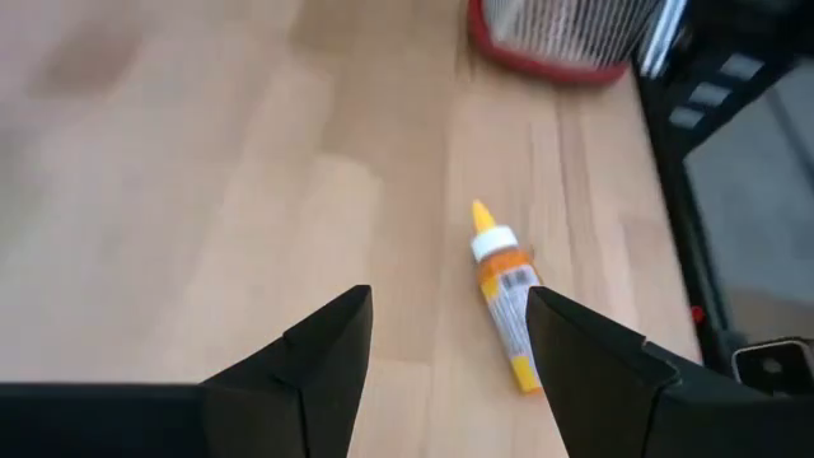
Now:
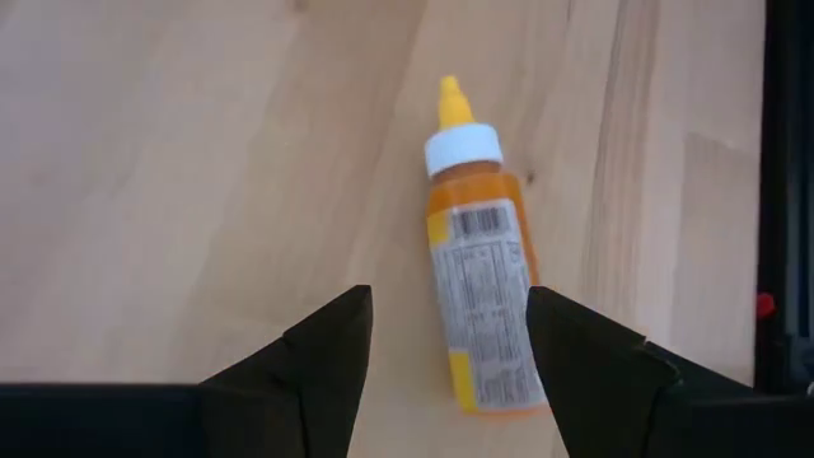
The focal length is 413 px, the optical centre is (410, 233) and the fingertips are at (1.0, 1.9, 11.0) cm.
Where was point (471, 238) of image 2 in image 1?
[511, 289]
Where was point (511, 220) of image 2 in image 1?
[532, 275]
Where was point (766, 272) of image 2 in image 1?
[692, 294]
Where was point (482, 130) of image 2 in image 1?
[503, 228]
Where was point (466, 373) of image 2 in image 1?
[526, 366]
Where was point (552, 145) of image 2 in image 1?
[540, 232]
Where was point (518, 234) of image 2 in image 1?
[537, 282]
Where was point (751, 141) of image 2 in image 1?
[659, 212]
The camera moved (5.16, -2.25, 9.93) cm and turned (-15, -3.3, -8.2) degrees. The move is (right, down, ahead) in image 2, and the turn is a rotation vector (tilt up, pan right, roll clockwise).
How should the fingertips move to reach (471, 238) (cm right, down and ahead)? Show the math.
Match in image 1: (511, 289)
Lens distortion: small
Without the rotation = (511, 289) rotated by (15, 3.3, 8.2) degrees = (535, 196)
Shift in x = 535 - 471 = 64 px
Pixels from centre = 535 - 410 = 125 px
Depth = (focal length * move right - pixels from centre * move ahead) / shift = (413 * 5.16 - 125 * 9.93) / 64 = (2131.08 - 1241.25) / 64 = 889.83 / 64 = 13.9 cm
Right of the camera = (x - centre x) * depth / focal length = (471 - 410) * 13.9 / 413 = 2.1 cm
Down from the camera = (y - centre y) * depth / focal length = (238 - 233) * 13.9 / 413 = 0.2 cm
From the fingertips = (right, down, depth) - fingertips = (2.1, 0.2, 13.9) - (1.0, 1.9, 11.0) = (1.1, -1.7, 2.9) cm
Between the fingers? no
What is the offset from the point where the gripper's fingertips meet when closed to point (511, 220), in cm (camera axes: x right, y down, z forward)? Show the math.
Match in image 1: (532, 275)
Lens distortion: small
Without the rotation = (532, 275) rotated by (15, 3.3, 8.2) degrees = (559, 186)
Shift in x = 559 - 511 = 48 px
Pixels from centre = 559 - 410 = 149 px
Depth = (focal length * move right - pixels from centre * move ahead) / shift = (413 * 5.16 - 149 * 9.93) / 48 = (2131.08 - 1479.57) / 48 = 651.51 / 48 = 13.6 cm
Right of the camera = (x - centre x) * depth / focal length = (511 - 410) * 13.6 / 413 = 3.3 cm
Down from the camera = (y - centre y) * depth / focal length = (220 - 233) * 13.6 / 413 = -0.4 cm
From the fingertips = (right, down, depth) - fingertips = (3.3, -0.4, 13.6) - (1.0, 1.9, 11.0) = (2.3, -2.3, 2.6) cm
Between the fingers? no
